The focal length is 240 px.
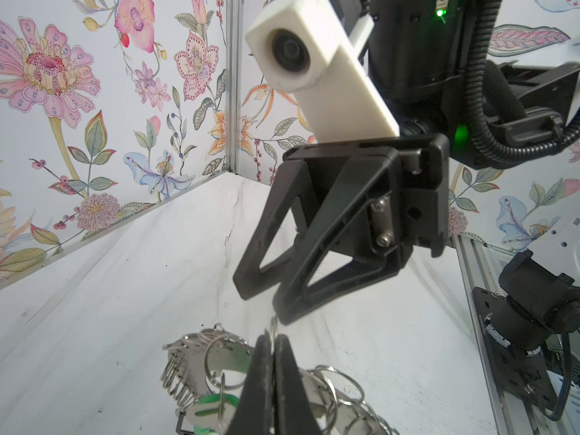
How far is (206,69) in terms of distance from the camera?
669 mm

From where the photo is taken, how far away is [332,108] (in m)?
0.141

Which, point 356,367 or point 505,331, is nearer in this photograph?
point 356,367

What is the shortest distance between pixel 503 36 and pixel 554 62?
10.2cm

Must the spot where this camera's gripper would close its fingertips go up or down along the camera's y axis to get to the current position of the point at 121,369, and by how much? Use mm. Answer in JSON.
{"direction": "down", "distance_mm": 134}

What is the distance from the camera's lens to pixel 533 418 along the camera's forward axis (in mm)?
349

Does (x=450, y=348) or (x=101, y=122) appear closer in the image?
(x=450, y=348)

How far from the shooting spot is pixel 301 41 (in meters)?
0.104

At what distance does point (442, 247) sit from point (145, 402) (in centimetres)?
34.7

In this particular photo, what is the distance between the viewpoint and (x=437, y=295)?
0.502 metres

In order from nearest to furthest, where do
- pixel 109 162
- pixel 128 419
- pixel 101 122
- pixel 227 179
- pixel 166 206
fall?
pixel 128 419, pixel 101 122, pixel 109 162, pixel 166 206, pixel 227 179

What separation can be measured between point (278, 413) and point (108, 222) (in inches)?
24.76

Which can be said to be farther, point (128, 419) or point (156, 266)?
point (156, 266)

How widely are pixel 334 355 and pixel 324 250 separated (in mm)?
312

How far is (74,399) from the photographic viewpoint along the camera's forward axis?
270mm

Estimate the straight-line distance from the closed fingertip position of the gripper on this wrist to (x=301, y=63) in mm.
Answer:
118

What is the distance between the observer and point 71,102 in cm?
40.4

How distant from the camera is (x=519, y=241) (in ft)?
2.163

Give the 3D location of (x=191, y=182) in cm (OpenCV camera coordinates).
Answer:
(-31.4, -10.4, 74.7)

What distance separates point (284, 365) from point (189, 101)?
723mm

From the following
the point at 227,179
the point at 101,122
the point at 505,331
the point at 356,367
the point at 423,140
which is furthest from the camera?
the point at 227,179

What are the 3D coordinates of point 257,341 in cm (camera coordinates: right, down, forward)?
(-1.2, 4.2, 8.8)

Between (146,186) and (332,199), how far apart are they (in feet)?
2.049

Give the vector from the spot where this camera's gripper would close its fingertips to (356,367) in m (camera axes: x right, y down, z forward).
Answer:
(0.100, 0.151, 0.265)

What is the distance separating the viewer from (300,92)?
139 mm

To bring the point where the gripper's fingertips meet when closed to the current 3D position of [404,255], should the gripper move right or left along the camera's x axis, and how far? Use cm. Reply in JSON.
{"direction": "right", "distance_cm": 7.3}

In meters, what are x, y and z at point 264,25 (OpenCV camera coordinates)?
(-0.012, -0.079, 0.105)
